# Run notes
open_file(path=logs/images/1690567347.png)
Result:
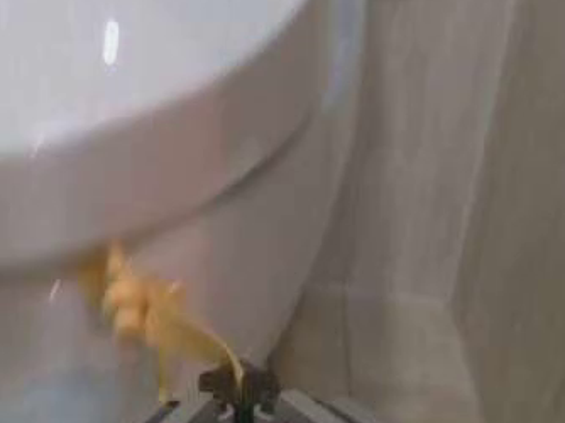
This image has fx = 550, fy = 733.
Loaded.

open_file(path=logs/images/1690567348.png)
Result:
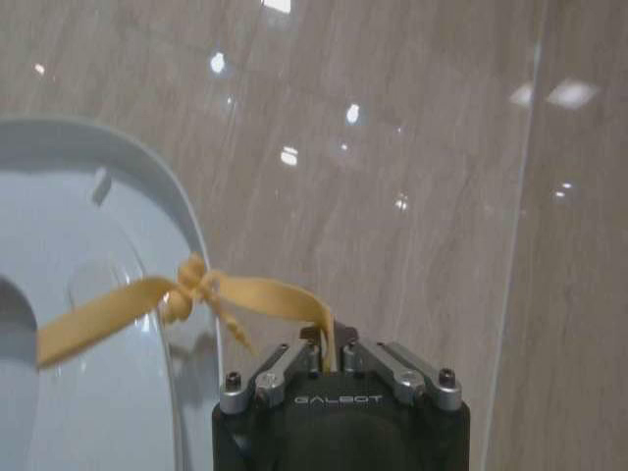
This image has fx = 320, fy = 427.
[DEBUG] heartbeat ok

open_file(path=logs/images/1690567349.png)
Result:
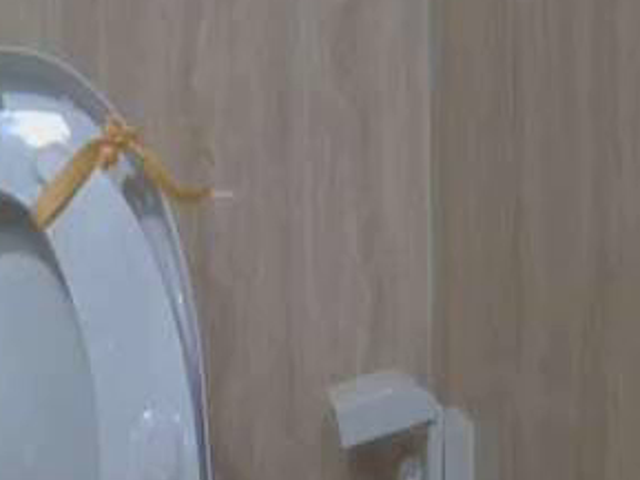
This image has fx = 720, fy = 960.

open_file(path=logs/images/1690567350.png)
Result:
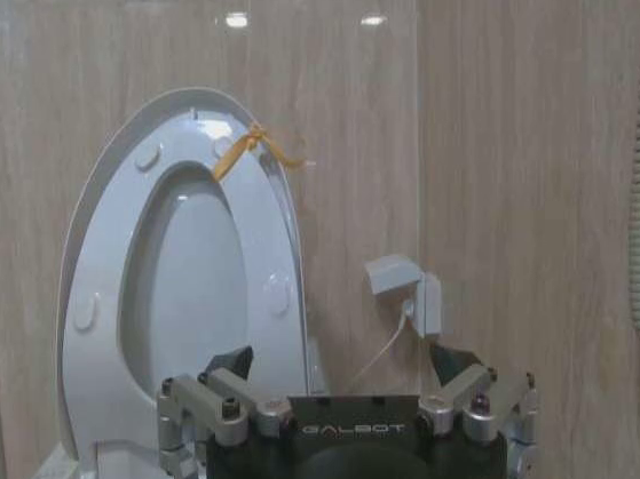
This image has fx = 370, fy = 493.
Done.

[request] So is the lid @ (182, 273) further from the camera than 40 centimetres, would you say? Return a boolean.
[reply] true
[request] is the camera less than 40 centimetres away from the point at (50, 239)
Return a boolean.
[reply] false
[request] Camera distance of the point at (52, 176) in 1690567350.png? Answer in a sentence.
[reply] The range from the camera to the point at (52, 176) in 1690567350.png is 90.0 centimetres.
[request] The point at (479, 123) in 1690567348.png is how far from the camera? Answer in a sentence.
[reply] The camera is separated from the point at (479, 123) in 1690567348.png by 62.7 centimetres.
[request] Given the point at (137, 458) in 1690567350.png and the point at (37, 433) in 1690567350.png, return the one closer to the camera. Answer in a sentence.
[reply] Between the point at (37, 433) in 1690567350.png and the point at (137, 458) in 1690567350.png, the nearer to the camera turns out to be the point at (137, 458) in 1690567350.png.
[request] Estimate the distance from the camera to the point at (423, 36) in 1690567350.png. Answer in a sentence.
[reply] The depth of the point at (423, 36) in 1690567350.png is 86.1 centimetres.
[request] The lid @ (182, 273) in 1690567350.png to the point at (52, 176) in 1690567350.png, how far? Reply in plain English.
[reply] Straight-line distance, the lid @ (182, 273) in 1690567350.png to the point at (52, 176) in 1690567350.png: 51.1 centimetres.
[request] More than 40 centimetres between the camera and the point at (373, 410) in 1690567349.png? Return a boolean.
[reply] true
